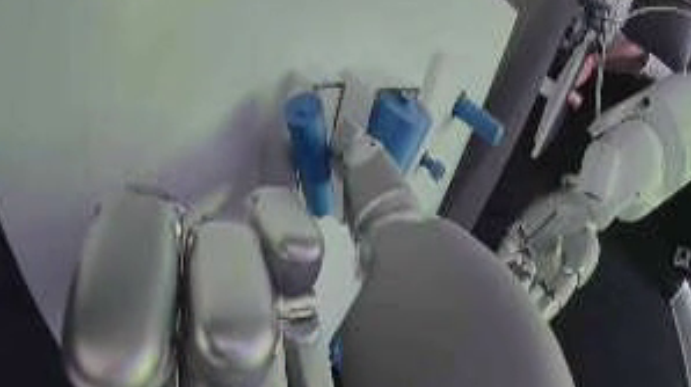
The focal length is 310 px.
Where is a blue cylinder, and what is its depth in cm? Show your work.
Location: (399, 121)
Endpoints: (371, 114), (423, 140)
Size in the image = sqrt((423 - 371)**2 + (140 - 114)**2) = 58 px
Physical size ~ 2.8 cm
Distance = focal length * physical size / size in the image = 310 * 2.8 / 58 = 15.0 cm
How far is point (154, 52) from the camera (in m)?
0.080
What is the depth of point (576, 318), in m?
1.188
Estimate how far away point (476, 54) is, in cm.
23.8
